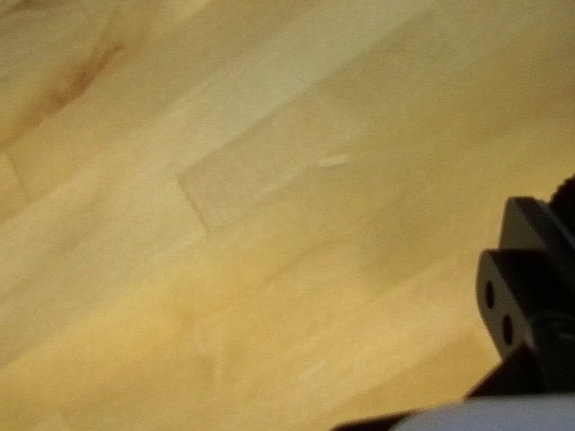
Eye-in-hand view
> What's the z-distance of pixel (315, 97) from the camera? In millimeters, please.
274
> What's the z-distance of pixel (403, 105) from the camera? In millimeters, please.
266
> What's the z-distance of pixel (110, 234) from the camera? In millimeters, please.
290
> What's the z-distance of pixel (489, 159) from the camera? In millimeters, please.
257
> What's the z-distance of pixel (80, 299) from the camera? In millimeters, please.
291
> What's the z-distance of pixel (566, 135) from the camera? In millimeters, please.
252
